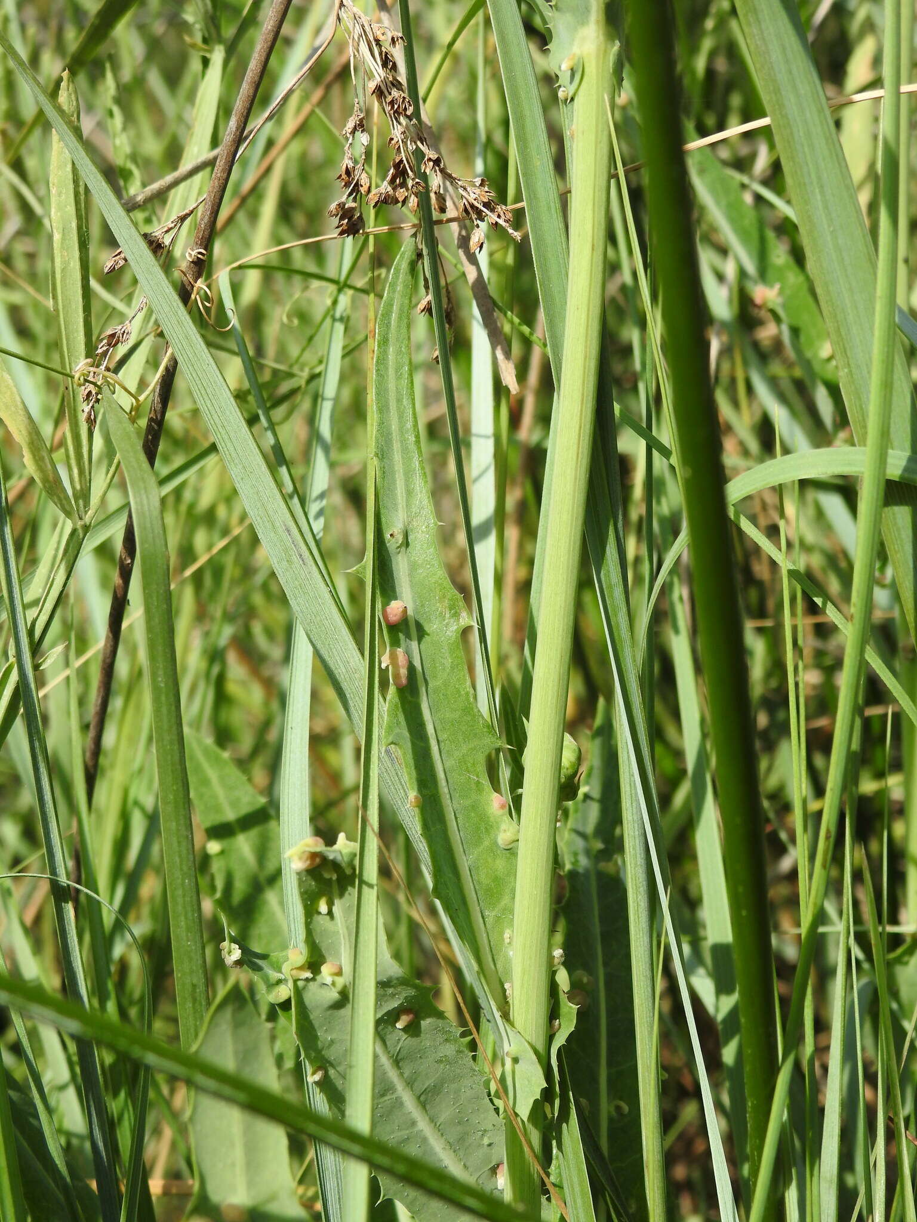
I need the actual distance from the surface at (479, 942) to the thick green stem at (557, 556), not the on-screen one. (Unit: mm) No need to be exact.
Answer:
83 millimetres
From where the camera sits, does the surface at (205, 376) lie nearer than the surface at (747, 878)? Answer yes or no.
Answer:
no
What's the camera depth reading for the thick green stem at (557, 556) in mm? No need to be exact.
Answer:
238 millimetres
